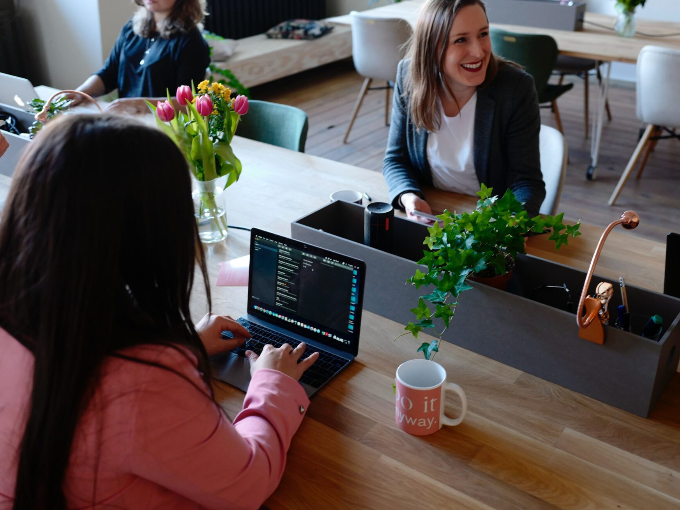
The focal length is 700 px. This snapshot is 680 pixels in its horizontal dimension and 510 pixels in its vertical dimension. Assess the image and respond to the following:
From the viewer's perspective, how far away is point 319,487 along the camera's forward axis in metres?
1.07

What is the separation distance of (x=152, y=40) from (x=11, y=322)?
2420mm

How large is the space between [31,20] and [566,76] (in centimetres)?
430

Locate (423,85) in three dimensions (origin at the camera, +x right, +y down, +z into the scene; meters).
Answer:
(0.25, -0.50, 2.08)

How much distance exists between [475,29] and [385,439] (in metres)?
1.31

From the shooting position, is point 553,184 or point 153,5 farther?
point 153,5

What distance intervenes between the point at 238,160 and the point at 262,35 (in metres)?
4.50

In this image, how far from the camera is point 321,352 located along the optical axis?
1359 millimetres

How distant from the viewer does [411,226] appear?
1.58 m

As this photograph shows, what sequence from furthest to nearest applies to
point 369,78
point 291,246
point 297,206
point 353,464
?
point 369,78 → point 297,206 → point 291,246 → point 353,464

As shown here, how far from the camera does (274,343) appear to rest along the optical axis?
1369mm

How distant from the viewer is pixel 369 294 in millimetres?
1497

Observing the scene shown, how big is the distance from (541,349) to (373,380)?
31 centimetres

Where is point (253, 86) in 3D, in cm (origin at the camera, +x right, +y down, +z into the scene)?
(-67, -131, 547)

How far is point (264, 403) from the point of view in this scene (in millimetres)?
1133

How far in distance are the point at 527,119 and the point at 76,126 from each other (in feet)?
4.89

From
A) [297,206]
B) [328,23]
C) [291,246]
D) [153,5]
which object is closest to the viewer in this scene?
[291,246]

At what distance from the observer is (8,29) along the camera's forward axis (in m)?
4.15

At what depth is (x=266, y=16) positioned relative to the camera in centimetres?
621

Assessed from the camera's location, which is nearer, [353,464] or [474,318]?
[353,464]

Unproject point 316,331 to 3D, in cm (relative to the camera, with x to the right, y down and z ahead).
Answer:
(-5, 15, 137)

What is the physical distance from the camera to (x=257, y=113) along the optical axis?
2.64 metres

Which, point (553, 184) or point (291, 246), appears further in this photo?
point (553, 184)
